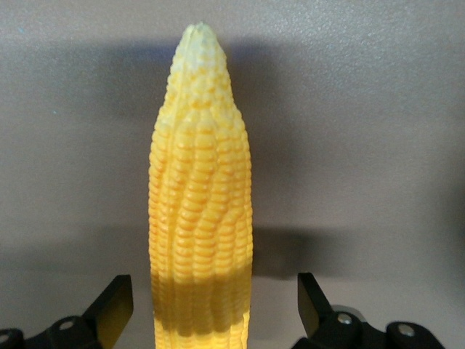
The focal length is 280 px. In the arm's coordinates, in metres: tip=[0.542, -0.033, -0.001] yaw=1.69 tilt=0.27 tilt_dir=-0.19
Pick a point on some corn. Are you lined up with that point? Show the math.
Corn: pixel (199, 172)
Going straight down, the gripper lands at: (215, 278)
Gap right in the picture ≈ 0.002 m
Gap up in the picture ≈ 0.079 m
Picture right, in the arm's axes = (cos(yaw), sin(yaw)) = (cos(1.69), sin(1.69)) = (-0.119, 0.993)
Picture up, in the arm's axes = (-sin(yaw), cos(yaw)) = (-0.993, -0.119)
Move = gap right * picture right + gap up * picture up = 0.002 * (-0.119, 0.993) + 0.079 * (-0.993, -0.119) = (-0.079, -0.007) m
New position = tip + move = (0.542, -0.033) + (-0.079, -0.007) = (0.463, -0.040) m
Length of the move = sqrt((-0.079)^2 + (-0.007)^2) = 0.079 m
Lined up (within 0.02 m)? 0.079 >= 0.02, so no
